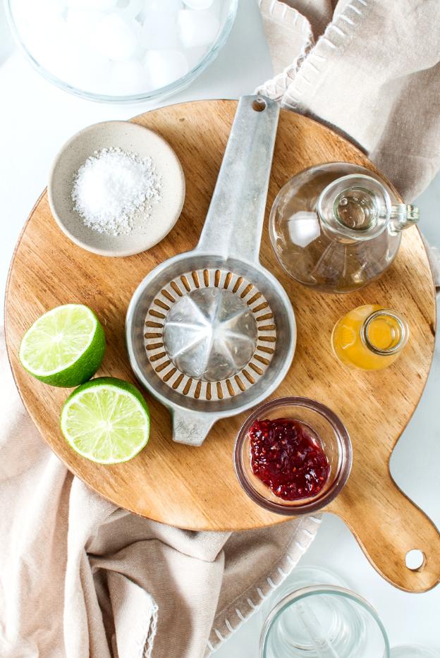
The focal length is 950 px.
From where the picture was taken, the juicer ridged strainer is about 0.562 meters away.
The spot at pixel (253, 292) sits 0.566 meters from the camera.
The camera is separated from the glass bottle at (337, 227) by 0.484 meters.
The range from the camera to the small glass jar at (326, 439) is 0.542 meters.
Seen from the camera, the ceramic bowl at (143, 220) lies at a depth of 0.536 meters.
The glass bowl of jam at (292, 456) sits 0.530 meters from the camera.
